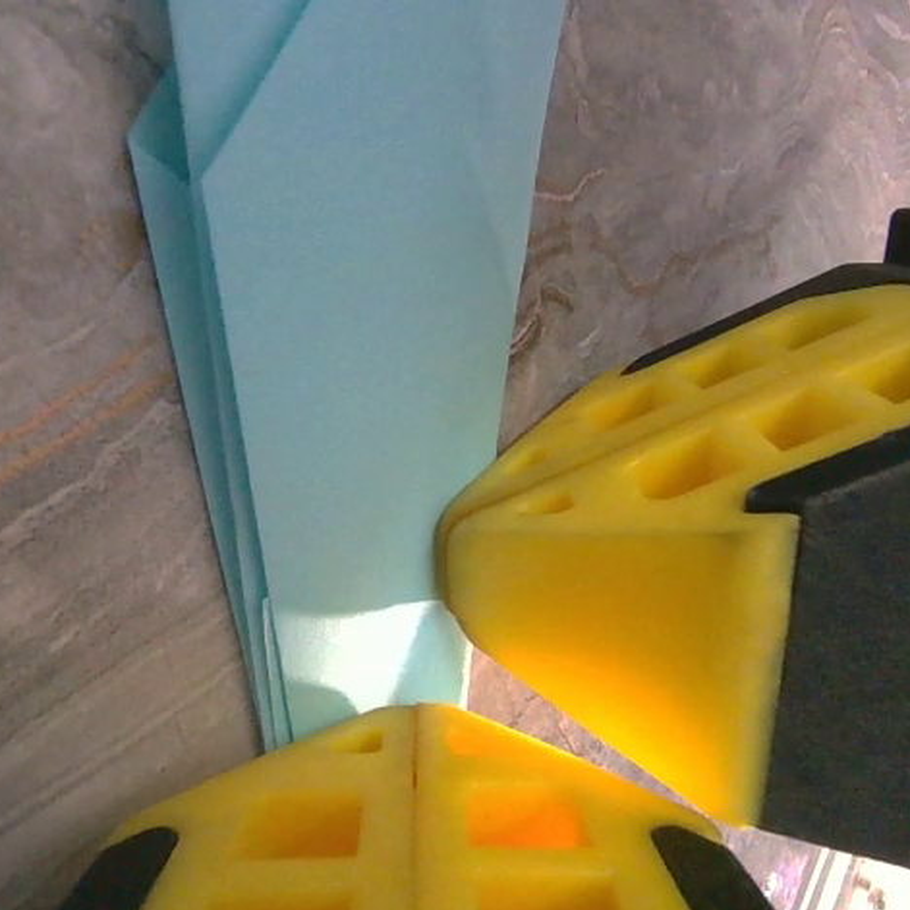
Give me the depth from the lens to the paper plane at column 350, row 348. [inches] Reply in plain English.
The paper plane at column 350, row 348 has a depth from the camera of 3.1in.
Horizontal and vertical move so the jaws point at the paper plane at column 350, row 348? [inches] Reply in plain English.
To center the paper plane at column 350, row 348 on the tool axis, the gripper moves 0.2in to the left and 1.9in up.
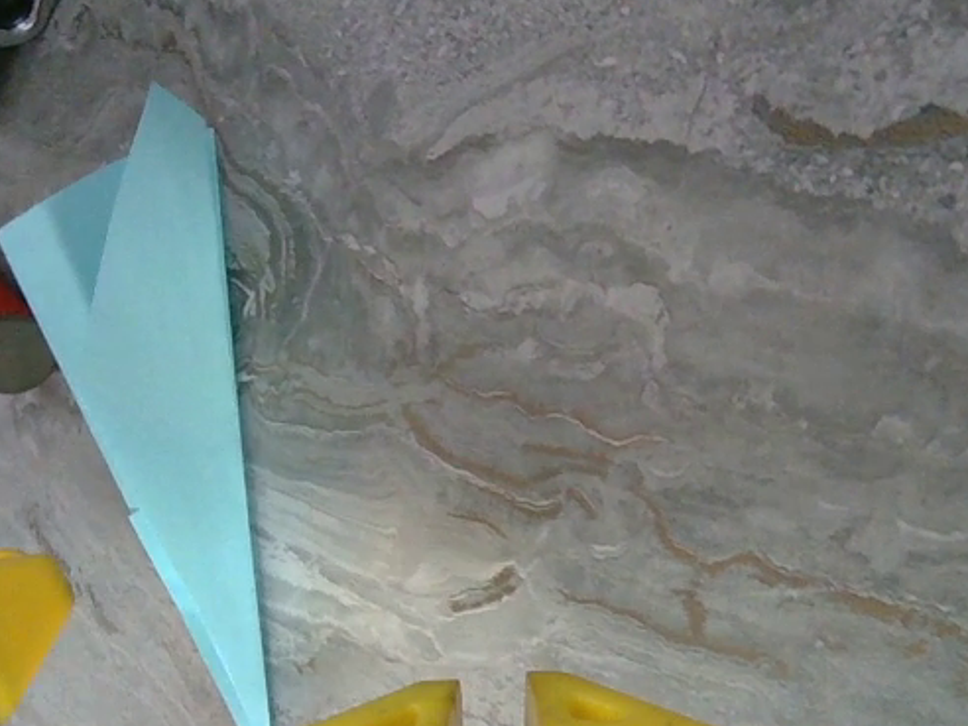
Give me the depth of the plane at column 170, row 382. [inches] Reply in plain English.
The plane at column 170, row 382 has a depth from the camera of 10.0in.
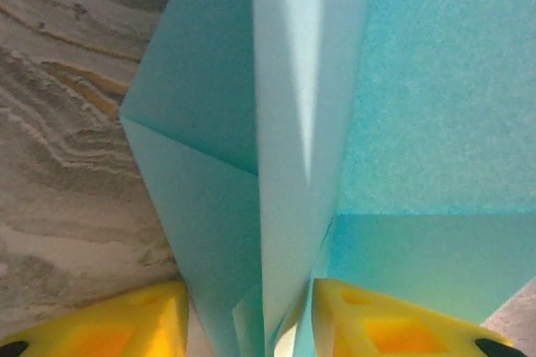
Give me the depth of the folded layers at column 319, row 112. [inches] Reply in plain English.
The folded layers at column 319, row 112 have a depth from the camera of 2.9in.
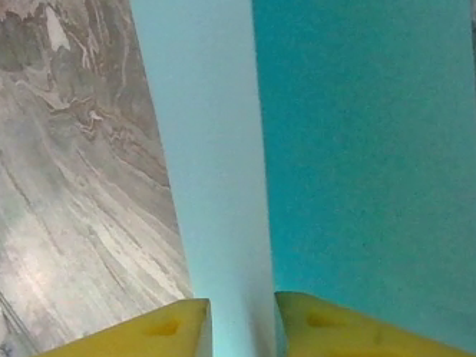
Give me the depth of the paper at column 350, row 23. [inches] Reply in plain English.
The paper has a depth from the camera of 3.7in.
